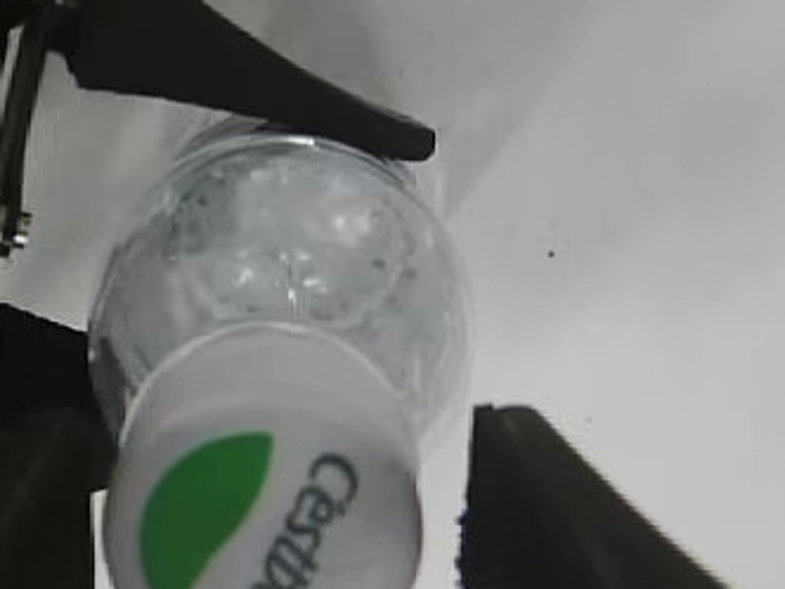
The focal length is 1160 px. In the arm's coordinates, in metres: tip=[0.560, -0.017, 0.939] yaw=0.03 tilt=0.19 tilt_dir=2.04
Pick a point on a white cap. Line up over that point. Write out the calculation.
White cap: pixel (261, 533)
Spot straight below the gripper: (283, 498)
Gap right in the picture ≈ -0.001 m
Gap up in the picture ≈ 0.002 m
Picture right, in the arm's axes = (cos(yaw), sin(yaw)) = (cos(0.03), sin(0.03)) = (1.000, 0.030)
Picture up, in the arm's axes = (-sin(yaw), cos(yaw)) = (-0.030, 1.000)
Move = gap right · picture right + gap up · picture up = -0.001 · (1.000, 0.030) + 0.002 · (-0.030, 1.000) = (-0.001, 0.002) m
Target = tip + move = (0.560, -0.017) + (-0.001, 0.002) = (0.559, -0.015) m
Length of the move = √((-0.001)² + 0.002²) = 0.002 m
Lined up before the move (within 0.02 m)? 0.002 < 0.02, so yes
